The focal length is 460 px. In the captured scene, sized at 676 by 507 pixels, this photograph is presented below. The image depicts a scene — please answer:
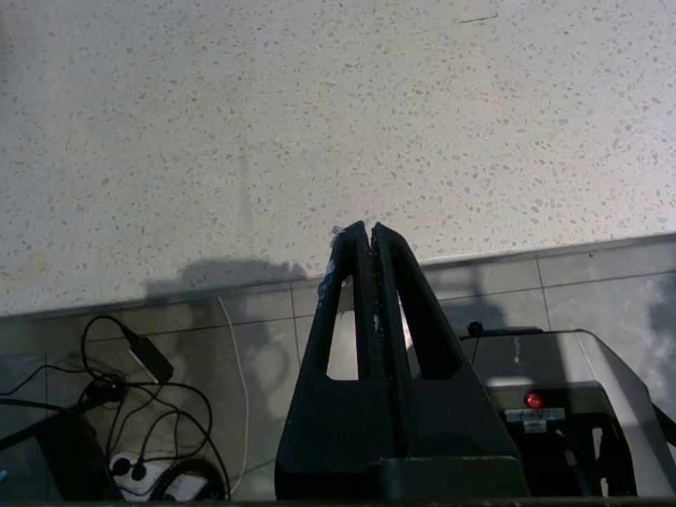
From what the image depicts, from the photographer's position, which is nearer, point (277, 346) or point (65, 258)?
point (65, 258)

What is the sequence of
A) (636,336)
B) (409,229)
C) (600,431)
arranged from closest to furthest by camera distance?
(409,229), (600,431), (636,336)

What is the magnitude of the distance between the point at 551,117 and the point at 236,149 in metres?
0.201

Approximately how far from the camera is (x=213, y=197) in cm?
28.8

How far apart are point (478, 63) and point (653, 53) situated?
0.368ft

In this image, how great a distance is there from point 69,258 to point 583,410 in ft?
2.998

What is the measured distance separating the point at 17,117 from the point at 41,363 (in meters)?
1.138

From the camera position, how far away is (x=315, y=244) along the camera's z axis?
0.282 metres

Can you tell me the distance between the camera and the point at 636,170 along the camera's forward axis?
28.5cm

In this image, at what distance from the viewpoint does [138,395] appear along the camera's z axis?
3.803 feet

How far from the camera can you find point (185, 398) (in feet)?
3.775

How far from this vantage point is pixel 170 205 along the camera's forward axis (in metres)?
0.289

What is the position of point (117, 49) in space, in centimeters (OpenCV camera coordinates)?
(-14.9, -13.7, 30.3)

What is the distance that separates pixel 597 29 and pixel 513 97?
0.074m

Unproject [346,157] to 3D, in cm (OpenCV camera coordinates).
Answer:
(0.5, -6.1, 28.9)

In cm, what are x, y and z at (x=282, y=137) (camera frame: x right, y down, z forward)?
(-3.6, -7.4, 29.1)

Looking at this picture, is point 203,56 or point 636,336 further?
point 636,336

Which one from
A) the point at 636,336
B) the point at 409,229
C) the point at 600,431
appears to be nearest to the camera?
the point at 409,229

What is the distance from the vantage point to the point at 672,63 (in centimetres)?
29.6

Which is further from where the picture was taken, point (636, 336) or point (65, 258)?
point (636, 336)

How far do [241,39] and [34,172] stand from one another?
16.3 cm

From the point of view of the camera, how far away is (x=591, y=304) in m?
1.152

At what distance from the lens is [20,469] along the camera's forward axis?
114.5cm
